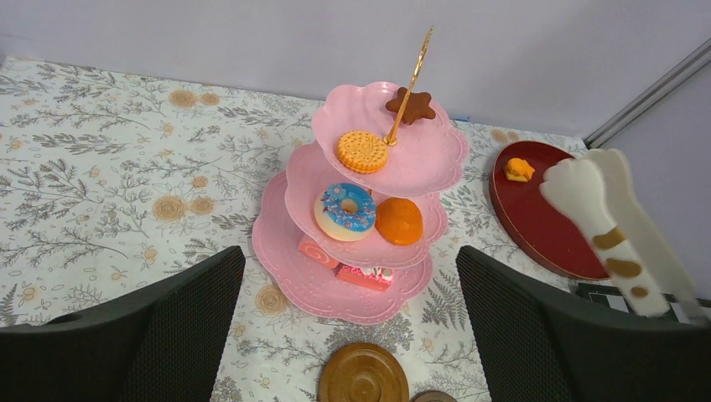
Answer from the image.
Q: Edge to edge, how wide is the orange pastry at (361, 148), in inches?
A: 1.8 inches wide.
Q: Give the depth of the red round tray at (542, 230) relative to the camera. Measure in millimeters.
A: The camera is 647 millimeters from the red round tray at (542, 230).
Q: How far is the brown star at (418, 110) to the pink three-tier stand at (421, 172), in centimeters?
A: Roughly 7.1 centimeters in a straight line.
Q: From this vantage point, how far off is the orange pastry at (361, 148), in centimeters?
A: About 32.8 centimeters.
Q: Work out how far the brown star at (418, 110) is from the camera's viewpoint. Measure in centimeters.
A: 37.1 centimeters.
